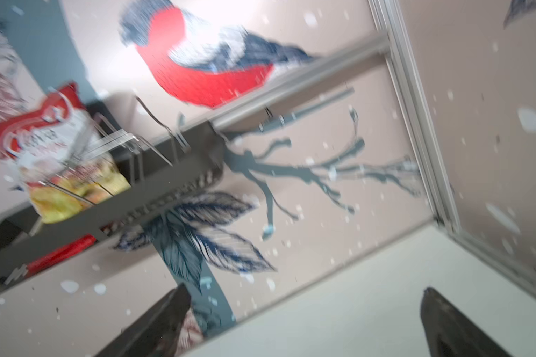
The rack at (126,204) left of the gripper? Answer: yes
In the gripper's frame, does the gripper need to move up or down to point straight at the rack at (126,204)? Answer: down
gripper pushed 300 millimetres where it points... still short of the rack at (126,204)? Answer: no
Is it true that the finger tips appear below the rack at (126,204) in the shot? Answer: yes
